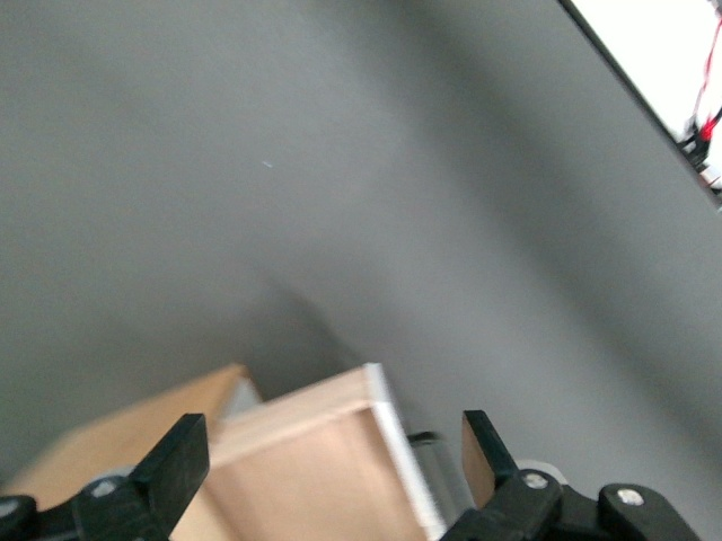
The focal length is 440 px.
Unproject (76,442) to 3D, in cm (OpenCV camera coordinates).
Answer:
(-34.6, 20.0, 51.9)

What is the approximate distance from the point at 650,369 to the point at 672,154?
0.270m

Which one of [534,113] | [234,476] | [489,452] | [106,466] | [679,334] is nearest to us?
[489,452]

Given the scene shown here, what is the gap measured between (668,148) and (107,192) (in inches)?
25.44

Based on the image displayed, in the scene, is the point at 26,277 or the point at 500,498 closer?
the point at 500,498

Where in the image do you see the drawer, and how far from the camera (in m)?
(305, 475), 0.461 m

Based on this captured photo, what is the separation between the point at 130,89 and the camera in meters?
0.472

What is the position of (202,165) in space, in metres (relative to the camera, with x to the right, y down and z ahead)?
(-0.183, -0.125, 0.492)

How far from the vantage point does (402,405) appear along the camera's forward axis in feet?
1.876

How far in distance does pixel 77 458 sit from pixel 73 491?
8.8cm

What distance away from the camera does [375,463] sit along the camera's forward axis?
457 mm

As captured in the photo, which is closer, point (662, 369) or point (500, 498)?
point (500, 498)

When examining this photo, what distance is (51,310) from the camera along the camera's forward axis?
0.528m

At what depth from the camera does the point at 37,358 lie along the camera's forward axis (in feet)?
1.781

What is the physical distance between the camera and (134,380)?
55.3 cm

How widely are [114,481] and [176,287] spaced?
44.9 centimetres

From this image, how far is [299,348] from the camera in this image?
21.64 inches

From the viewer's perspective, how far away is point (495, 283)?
0.534m
